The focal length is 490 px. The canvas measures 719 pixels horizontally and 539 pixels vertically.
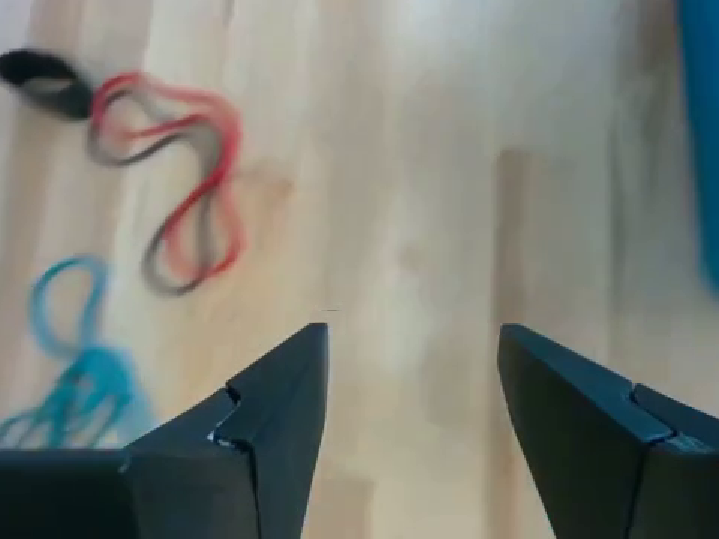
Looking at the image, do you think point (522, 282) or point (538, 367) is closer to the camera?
point (538, 367)

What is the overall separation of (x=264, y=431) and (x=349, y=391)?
0.139 m

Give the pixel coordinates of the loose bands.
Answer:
[213, 178]

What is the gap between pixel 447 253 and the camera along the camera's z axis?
0.198m

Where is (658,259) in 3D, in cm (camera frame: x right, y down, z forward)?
(11.3, -0.4, 17.8)

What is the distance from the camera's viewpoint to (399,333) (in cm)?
19.7

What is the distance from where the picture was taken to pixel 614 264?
18.2 centimetres

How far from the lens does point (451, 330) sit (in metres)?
0.192

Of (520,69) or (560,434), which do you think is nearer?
(560,434)

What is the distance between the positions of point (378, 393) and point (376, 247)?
0.196ft

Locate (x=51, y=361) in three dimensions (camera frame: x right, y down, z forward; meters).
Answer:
(-0.147, 0.044, 0.235)

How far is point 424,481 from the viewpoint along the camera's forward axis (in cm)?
18.6

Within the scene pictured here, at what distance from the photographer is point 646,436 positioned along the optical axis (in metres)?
0.060

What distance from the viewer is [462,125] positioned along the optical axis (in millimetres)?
205

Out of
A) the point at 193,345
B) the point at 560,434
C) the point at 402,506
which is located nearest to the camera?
the point at 560,434

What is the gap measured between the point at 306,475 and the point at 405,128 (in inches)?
6.36

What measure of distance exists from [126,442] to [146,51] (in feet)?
0.633

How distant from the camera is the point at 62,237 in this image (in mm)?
246
